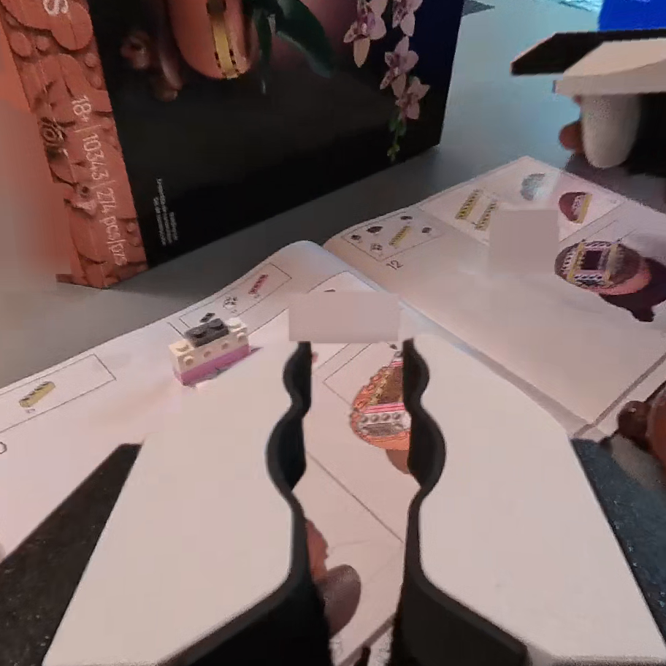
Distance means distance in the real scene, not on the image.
How far are the spot at (299, 136) and the spot at (163, 597) from each other? Round it. Answer: about 30 cm
how far apart the spot at (172, 328) and the spot at (595, 92)
Round it. Answer: about 20 cm
Which one's nearer, the spot at (605, 139) or the spot at (299, 136)? Answer: the spot at (605, 139)
